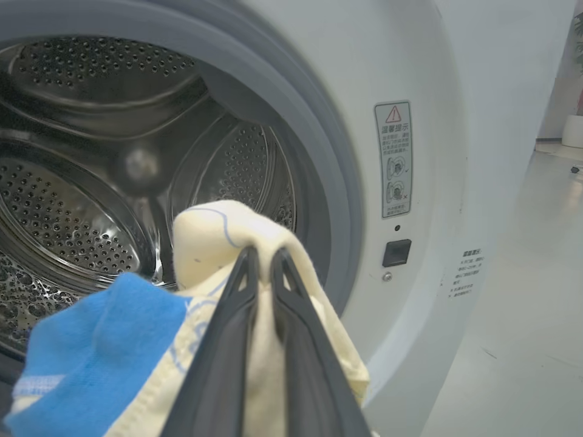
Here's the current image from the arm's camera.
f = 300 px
Which is the more faraway one, the point at x=525, y=151 or the point at x=523, y=354? Tell me briefly. Answer: It's the point at x=523, y=354.
Work out how far the point at x=285, y=22 is from the camera's viewpoint. Tell me briefly. Answer: Roughly 0.142 m from the viewpoint.
the depth at the point at x=44, y=193? Tell me briefly. Answer: Close to 0.420 m.
dist the point at x=44, y=193 to the point at x=523, y=354? Tell me briefly. Answer: approx 1.102 m
Compute the depth of the point at x=524, y=381 in camera coordinates. Tell me briefly. Answer: Approximately 0.711 m.
How much distance separates the camera from the point at x=339, y=118? Tell me briefly. Answer: That's 0.178 m.
